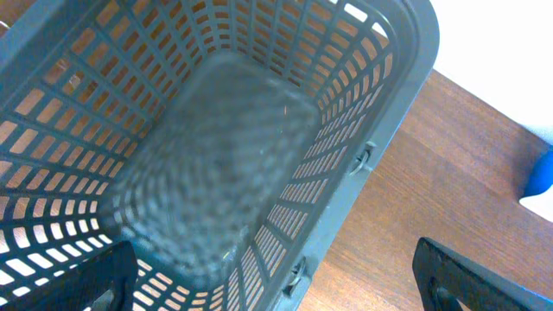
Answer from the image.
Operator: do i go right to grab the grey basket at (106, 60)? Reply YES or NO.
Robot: NO.
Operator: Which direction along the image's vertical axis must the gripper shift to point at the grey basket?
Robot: Up.
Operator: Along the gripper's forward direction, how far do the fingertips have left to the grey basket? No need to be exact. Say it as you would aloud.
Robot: Ten inches.
